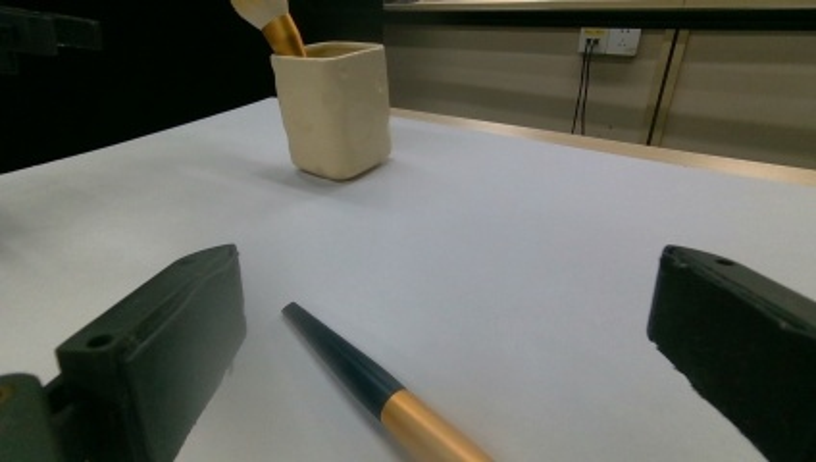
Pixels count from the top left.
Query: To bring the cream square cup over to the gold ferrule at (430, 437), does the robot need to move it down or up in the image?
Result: down
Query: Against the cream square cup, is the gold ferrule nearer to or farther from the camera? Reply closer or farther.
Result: closer
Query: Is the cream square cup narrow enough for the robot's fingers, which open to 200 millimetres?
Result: Yep.
